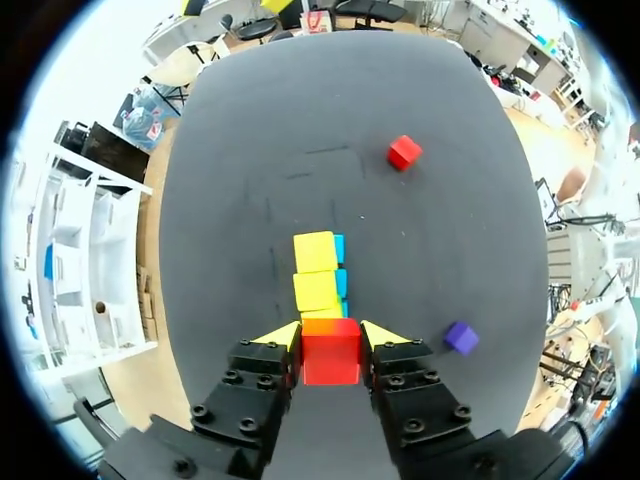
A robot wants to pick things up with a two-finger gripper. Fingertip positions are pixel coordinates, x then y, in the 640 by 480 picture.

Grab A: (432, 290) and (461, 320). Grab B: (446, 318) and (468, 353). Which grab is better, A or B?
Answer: B

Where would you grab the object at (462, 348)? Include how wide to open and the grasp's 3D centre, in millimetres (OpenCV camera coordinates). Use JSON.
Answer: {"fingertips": [[444, 352], [470, 322]], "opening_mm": 54, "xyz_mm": [169, 123, 221]}

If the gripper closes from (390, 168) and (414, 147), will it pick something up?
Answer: Yes

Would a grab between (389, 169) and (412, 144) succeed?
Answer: Yes

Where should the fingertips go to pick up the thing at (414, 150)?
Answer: [[382, 146], [421, 169]]

